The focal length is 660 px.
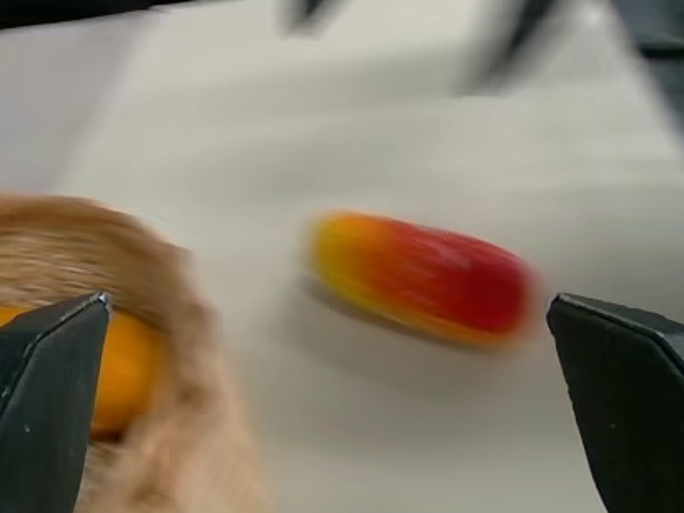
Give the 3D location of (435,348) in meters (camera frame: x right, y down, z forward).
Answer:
(0.042, 0.042, 0.304)

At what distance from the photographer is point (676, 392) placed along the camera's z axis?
0.076 m

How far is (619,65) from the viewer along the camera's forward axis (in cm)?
46.4

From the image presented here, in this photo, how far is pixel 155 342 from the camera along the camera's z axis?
0.258 meters

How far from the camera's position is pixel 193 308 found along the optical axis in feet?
0.669

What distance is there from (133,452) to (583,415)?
11.2 centimetres

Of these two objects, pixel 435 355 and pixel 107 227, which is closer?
pixel 107 227

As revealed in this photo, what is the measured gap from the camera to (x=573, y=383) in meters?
0.097

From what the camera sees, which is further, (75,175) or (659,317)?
(75,175)

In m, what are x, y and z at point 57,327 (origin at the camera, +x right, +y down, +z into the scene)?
(-0.036, 0.009, 0.079)

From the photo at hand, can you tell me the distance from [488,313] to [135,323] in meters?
0.145

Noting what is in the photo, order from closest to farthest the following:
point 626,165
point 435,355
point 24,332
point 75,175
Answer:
1. point 24,332
2. point 435,355
3. point 626,165
4. point 75,175

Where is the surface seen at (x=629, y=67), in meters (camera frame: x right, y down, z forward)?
(0.190, -0.125, 0.461)

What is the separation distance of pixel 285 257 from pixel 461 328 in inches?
4.57

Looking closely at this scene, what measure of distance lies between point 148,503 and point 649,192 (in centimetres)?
31.0

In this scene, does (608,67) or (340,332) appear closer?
(340,332)

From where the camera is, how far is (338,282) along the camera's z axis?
1.016 ft

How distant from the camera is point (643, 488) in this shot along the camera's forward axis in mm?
82

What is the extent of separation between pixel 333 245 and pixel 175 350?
134 millimetres

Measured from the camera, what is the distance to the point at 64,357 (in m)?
0.079

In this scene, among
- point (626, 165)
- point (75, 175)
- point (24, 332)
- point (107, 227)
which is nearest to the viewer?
point (24, 332)

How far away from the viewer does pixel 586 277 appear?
32.5cm

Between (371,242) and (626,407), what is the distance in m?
0.218
